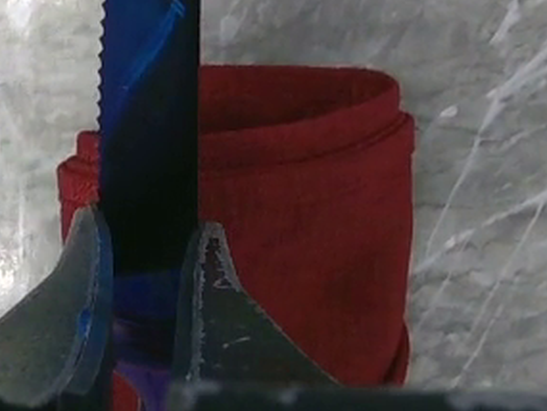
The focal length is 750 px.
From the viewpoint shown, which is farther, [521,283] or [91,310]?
[521,283]

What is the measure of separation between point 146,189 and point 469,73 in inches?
4.37

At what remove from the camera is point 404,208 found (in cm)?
19.8

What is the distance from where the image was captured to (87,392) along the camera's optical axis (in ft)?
0.220

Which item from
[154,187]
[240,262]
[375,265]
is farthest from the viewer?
[375,265]

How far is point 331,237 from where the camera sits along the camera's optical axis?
0.185m

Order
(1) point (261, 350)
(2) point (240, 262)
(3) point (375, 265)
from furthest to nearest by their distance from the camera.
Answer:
1. (3) point (375, 265)
2. (2) point (240, 262)
3. (1) point (261, 350)

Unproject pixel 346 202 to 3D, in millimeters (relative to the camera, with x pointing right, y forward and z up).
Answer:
(17, 185, 1)

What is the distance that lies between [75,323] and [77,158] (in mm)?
105

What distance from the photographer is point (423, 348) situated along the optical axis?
0.227 meters

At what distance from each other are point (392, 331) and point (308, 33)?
0.081m

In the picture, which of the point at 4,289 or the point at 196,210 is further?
the point at 4,289

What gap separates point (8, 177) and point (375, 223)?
9.6cm

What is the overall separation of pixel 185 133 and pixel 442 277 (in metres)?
0.115

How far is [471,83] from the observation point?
21.0 cm

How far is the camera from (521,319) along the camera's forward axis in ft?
0.754

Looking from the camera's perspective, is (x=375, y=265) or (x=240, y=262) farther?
(x=375, y=265)

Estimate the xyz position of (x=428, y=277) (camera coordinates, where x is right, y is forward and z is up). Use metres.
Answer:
(0.044, 0.222, -0.020)

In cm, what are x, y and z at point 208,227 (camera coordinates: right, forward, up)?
(-1.2, 13.4, -0.4)

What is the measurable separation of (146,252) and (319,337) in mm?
82

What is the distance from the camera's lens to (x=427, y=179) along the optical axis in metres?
0.214

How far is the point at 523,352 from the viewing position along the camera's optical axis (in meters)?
0.233

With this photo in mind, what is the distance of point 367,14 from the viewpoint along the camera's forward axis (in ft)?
0.656
